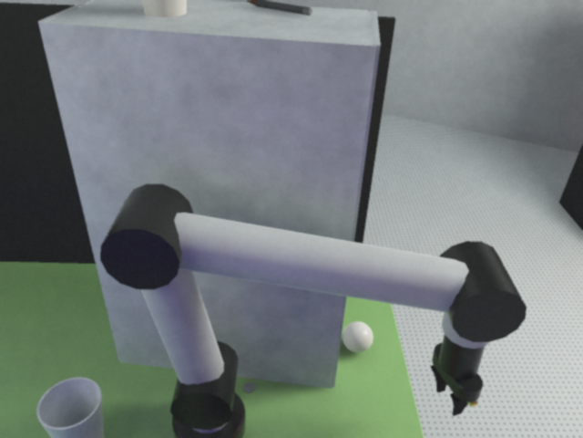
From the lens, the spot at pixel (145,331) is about eight hundred forty-four millimetres away.
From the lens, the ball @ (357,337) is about nine hundred four millimetres away.
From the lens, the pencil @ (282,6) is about six hundred fifty-eight millimetres away.
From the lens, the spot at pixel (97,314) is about nine hundred ninety-four millimetres away.
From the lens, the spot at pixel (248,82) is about five hundred eighty millimetres away.
